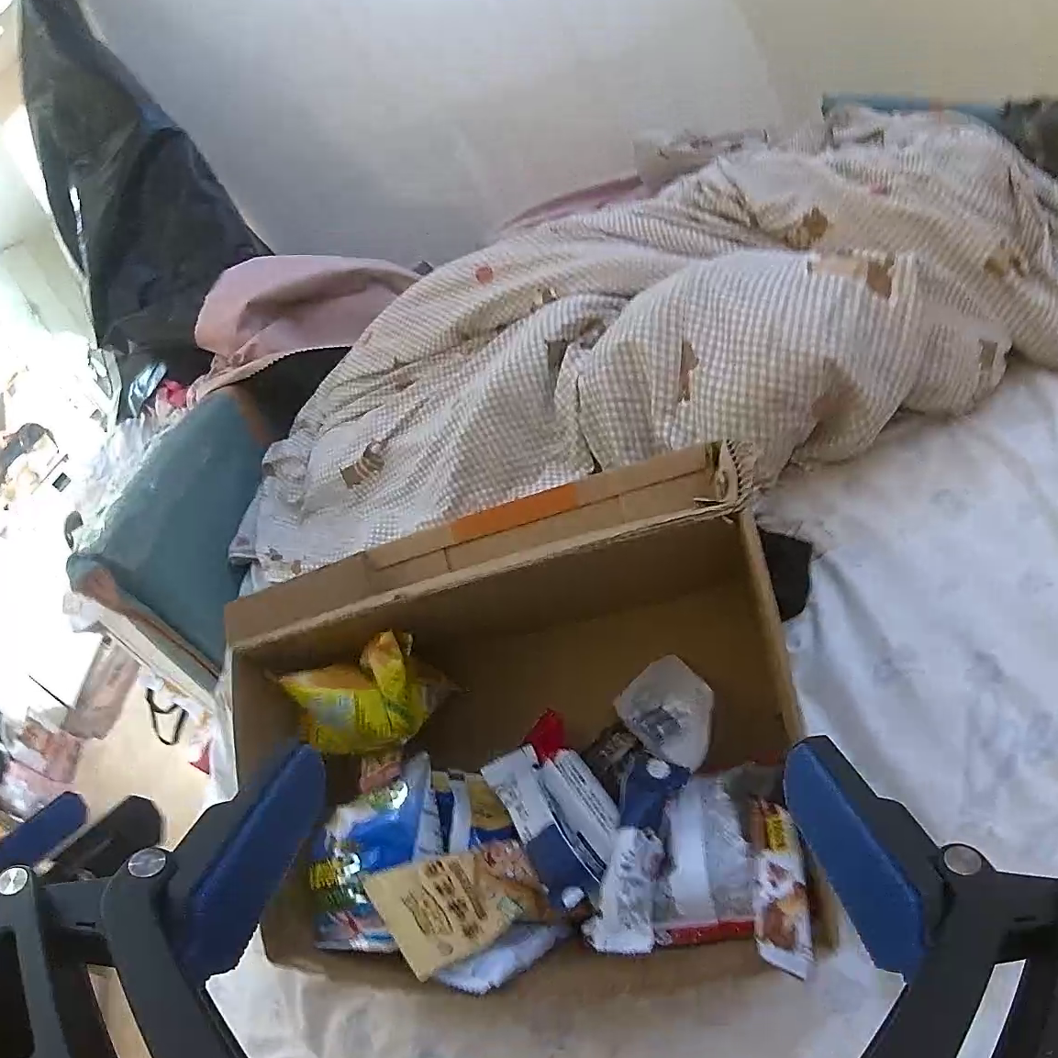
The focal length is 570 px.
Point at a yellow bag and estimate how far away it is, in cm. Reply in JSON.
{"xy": [361, 697], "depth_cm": 25.9}
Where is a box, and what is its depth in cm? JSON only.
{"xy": [761, 596], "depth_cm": 20.7}
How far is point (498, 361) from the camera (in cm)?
51.7
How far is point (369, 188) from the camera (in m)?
1.224
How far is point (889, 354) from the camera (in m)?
0.321
